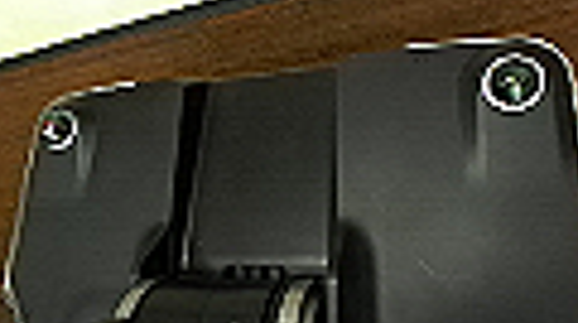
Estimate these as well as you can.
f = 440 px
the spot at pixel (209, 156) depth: 54 centimeters
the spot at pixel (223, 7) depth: 82 centimeters
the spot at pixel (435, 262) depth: 39 centimeters
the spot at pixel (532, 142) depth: 39 centimeters
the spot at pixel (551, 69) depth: 40 centimeters
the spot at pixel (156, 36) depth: 87 centimeters
